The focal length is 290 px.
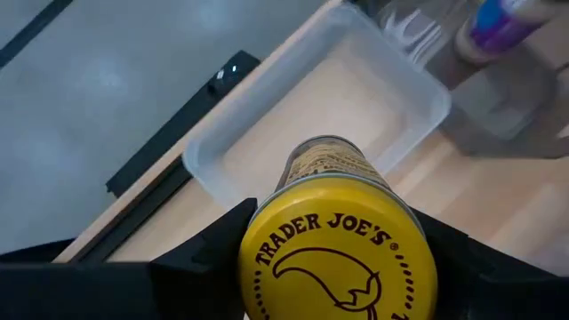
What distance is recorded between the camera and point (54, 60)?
1.29m

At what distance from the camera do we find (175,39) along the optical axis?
48.94 inches

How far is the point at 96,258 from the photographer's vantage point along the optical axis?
285mm

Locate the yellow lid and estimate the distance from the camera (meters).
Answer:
[258, 258], 0.068 meters

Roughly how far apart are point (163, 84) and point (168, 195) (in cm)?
109.4

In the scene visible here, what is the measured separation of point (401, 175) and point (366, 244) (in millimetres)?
233

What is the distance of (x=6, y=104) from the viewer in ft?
4.22

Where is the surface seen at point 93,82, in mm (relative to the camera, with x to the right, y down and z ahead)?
(-854, -354, 1259)

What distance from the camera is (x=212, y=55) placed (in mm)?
1222

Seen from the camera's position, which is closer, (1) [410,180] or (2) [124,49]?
(1) [410,180]

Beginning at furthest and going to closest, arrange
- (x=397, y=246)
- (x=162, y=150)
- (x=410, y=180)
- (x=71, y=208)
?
1. (x=71, y=208)
2. (x=162, y=150)
3. (x=410, y=180)
4. (x=397, y=246)

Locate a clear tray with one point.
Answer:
(267,133)

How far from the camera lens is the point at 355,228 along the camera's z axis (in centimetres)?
6.4

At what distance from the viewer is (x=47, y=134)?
4.122 ft

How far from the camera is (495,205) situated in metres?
0.27

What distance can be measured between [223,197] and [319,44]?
0.17 m

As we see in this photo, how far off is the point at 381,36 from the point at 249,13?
1155 mm

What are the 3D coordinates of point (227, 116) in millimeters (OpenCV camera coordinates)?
(-52, -40, 250)

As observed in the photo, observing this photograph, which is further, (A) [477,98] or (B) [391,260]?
(A) [477,98]

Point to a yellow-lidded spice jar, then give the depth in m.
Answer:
(333, 228), 0.064 m
